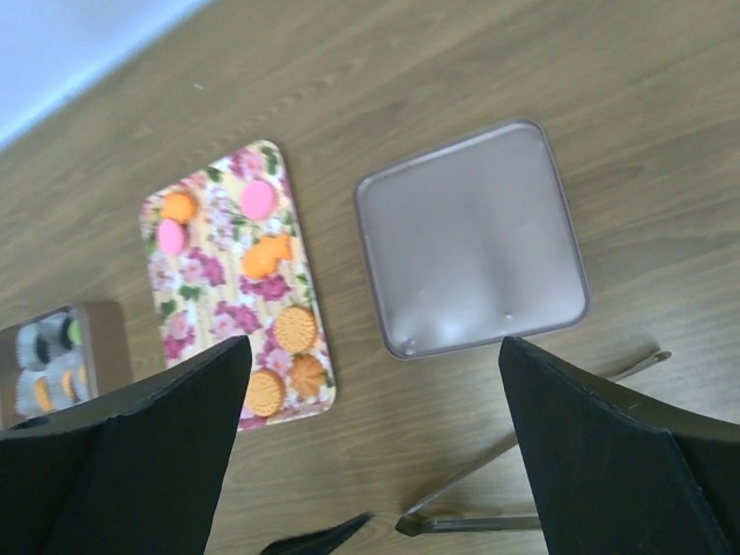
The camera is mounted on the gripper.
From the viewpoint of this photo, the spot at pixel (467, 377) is forty-one centimetres away.
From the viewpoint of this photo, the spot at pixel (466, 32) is forty-one centimetres away.
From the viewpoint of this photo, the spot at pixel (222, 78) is fifty-two centimetres away.
